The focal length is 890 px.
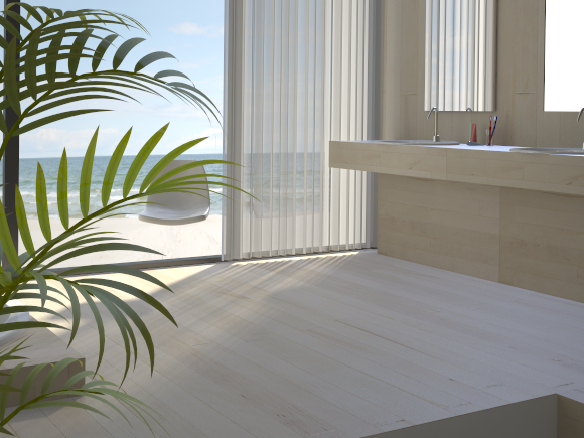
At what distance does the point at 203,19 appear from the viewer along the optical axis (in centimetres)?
1562

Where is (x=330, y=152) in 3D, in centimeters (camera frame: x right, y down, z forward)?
(25, -44, 582)

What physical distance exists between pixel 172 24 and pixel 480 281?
1149 centimetres

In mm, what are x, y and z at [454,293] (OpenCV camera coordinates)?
(870, 396, 4789)

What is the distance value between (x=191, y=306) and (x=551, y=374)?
6.06ft

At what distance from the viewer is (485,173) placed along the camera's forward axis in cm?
454

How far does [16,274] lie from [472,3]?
4.16 m

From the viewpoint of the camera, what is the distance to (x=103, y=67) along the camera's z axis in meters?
15.3

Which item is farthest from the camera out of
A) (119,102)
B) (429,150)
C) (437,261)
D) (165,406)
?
(119,102)

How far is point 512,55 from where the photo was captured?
16.6 ft

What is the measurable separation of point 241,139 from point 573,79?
81.4 inches

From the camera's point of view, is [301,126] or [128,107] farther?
[128,107]

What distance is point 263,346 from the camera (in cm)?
372

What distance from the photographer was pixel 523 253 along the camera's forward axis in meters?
4.90

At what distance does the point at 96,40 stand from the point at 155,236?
3.53 m

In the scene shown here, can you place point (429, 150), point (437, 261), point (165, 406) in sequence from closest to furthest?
point (165, 406)
point (429, 150)
point (437, 261)

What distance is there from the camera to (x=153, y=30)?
15433 mm

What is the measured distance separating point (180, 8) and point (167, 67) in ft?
3.52

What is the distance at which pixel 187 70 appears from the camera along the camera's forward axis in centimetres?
1568

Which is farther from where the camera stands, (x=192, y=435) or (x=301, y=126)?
(x=301, y=126)

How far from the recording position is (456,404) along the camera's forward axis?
9.84ft

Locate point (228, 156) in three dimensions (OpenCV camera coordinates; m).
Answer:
(-0.40, -0.39, 5.57)

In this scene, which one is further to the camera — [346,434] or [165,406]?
[165,406]
